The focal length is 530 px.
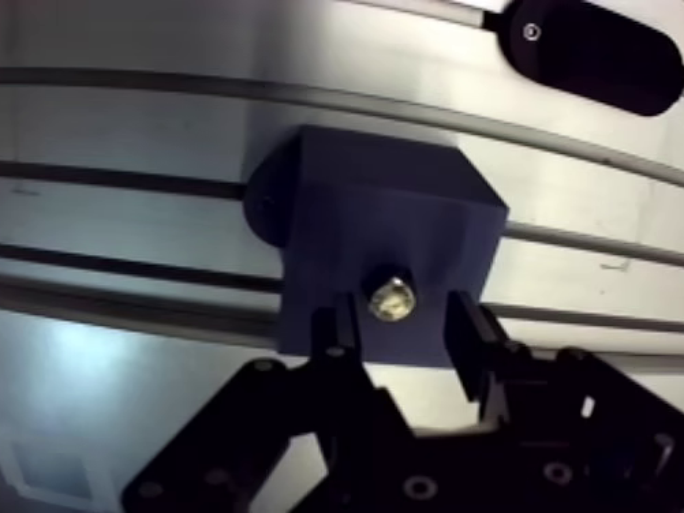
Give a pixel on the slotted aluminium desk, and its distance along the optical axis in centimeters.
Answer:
(75, 135), 22.2 centimeters

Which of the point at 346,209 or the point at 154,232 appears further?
the point at 154,232

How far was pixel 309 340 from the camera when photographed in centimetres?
20.0

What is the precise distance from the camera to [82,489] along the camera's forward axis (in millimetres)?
333

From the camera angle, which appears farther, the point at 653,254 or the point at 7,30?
the point at 653,254

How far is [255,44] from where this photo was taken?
21.1 centimetres

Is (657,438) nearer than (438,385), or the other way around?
(657,438)

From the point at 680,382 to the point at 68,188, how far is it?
415mm

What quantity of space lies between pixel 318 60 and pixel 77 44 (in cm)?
11.1

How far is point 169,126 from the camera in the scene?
0.226 meters

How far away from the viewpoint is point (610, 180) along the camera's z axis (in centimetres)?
25.2

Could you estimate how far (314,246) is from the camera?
17.9 cm

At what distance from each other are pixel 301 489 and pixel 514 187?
0.244m

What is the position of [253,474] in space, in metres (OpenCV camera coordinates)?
(-0.020, 0.050, 0.112)

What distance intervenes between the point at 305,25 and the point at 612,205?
0.185 meters

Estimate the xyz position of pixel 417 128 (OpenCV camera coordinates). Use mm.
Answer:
(35, -58, 235)

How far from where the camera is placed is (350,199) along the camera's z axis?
17.2 centimetres

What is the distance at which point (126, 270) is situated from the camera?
0.861 feet
